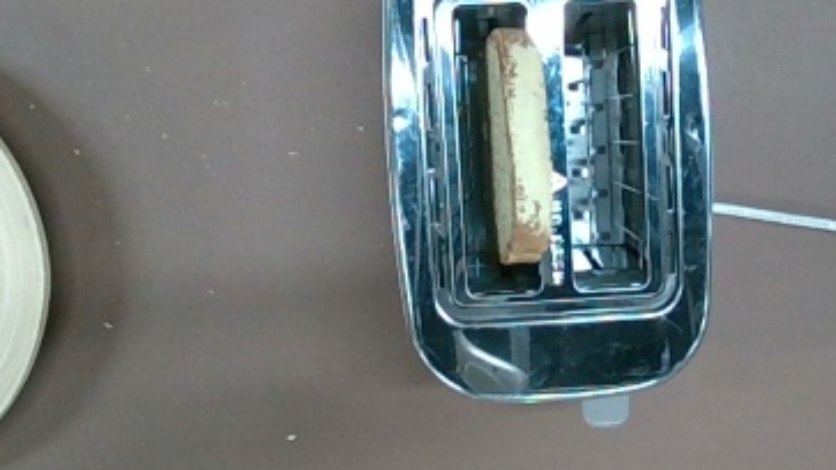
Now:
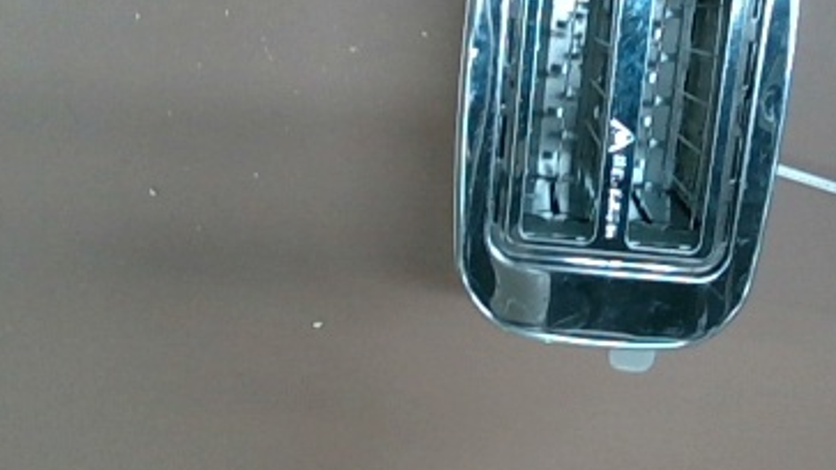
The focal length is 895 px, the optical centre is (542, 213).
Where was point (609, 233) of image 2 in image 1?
[556, 280]
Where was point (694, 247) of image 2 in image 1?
[644, 283]
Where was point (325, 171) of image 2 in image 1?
[280, 278]
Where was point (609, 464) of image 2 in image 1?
out of view
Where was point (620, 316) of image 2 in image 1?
[582, 364]
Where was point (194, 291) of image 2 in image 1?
[161, 421]
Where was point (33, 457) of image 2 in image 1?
out of view
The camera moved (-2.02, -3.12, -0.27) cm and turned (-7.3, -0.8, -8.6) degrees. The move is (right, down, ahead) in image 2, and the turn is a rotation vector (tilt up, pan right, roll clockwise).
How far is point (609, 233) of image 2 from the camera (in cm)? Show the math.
In image 1: (556, 280)
Lens distortion: small
Without the rotation = (556, 280) rotated by (7.3, 0.8, 8.6) degrees = (567, 169)
Shift in y = 169 - 233 = -64 px
Pixels from centre = 169 - 213 = -44 px
Depth = (focal length * move down - pixels from centre * move ahead) / shift = (895 * (-3.12) - (-44) * (-0.27)) / (-64) = (-2792.4 - 11.88) / (-64) = -2804.28 / (-64) = 43.8 cm
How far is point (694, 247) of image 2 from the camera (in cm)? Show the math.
In image 1: (644, 283)
Lens distortion: small
Without the rotation = (644, 283) rotated by (7.3, 0.8, 8.6) degrees = (653, 185)
Shift in y = 185 - 247 = -62 px
Pixels from centre = 185 - 213 = -28 px
Depth = (focal length * move down - pixels from centre * move ahead) / shift = (895 * (-3.12) - (-28) * (-0.27)) / (-62) = (-2792.4 - 7.56) / (-62) = -2799.96 / (-62) = 45.2 cm
